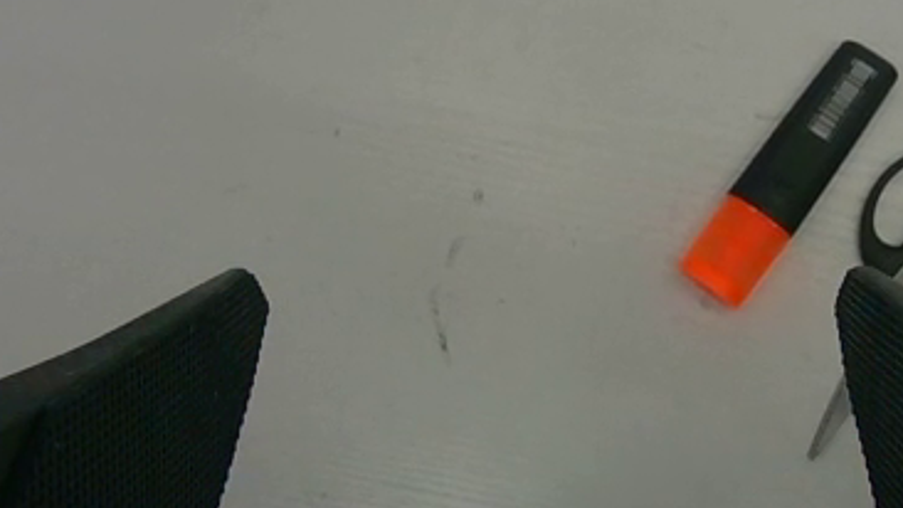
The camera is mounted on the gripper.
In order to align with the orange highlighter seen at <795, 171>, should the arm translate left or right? right
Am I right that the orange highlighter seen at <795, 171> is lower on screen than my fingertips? no
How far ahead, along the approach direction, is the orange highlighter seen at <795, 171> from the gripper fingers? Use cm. 14.6
